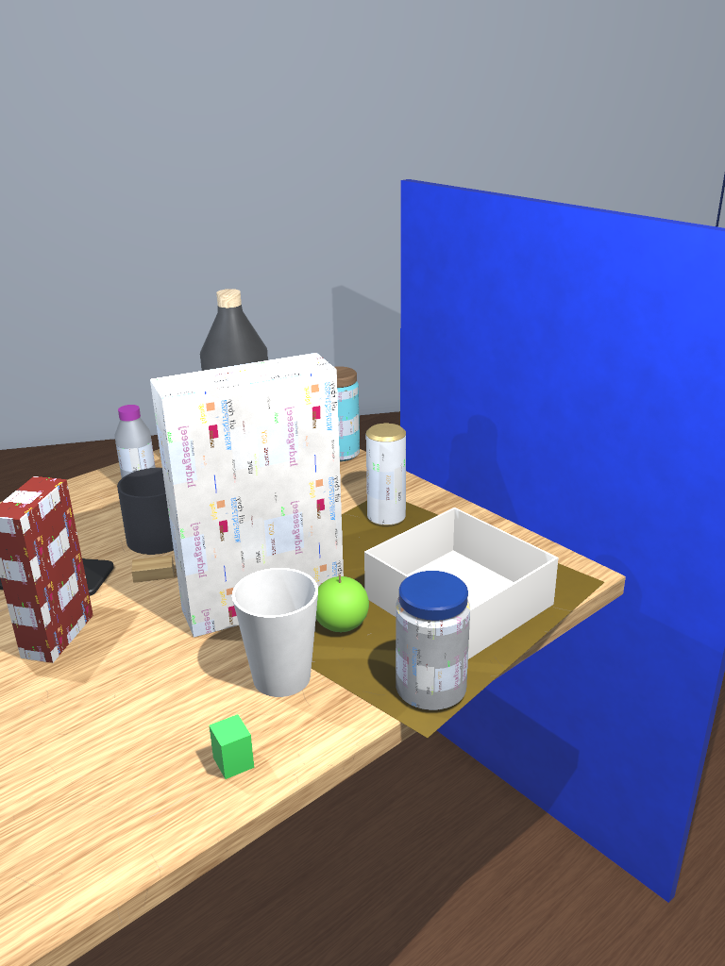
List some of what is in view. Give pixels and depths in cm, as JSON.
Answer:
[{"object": "block", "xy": [231, 746], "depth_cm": 79.1}]

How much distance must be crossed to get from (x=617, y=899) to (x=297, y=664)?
1.141 m

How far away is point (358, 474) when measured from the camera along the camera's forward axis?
1342 mm

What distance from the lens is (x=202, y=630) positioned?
0.990 m

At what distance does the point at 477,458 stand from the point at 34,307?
7.381ft

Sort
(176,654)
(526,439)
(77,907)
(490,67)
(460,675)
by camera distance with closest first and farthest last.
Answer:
(77,907)
(460,675)
(176,654)
(526,439)
(490,67)

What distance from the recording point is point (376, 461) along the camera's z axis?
1154mm

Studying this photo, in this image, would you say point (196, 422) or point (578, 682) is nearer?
point (196, 422)

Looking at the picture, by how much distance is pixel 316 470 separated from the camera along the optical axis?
0.961 metres

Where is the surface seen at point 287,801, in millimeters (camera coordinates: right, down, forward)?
(-67, 286, 789)

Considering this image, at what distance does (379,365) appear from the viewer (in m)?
3.668

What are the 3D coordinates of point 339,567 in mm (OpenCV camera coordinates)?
(-27, 99, 1030)

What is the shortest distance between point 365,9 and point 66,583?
2.748 m

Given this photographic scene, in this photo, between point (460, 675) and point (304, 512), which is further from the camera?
point (304, 512)

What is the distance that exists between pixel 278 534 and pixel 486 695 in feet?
3.480

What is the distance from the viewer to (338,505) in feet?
3.255

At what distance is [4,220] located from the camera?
3129 millimetres

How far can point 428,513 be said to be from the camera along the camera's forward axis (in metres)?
1.229
